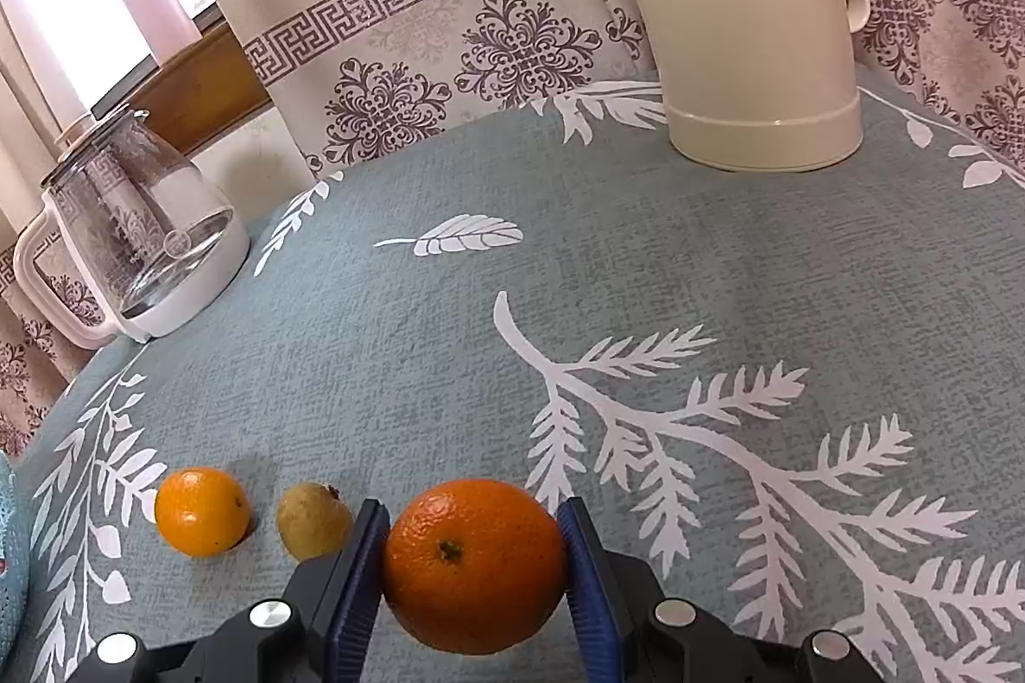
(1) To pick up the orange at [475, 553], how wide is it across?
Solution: 4 cm
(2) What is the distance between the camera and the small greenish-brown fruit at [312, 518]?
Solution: 16 cm
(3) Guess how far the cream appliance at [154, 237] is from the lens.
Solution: 40 cm
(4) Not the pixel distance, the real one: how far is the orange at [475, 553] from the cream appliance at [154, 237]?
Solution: 44 cm
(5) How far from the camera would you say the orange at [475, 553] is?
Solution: 9 cm
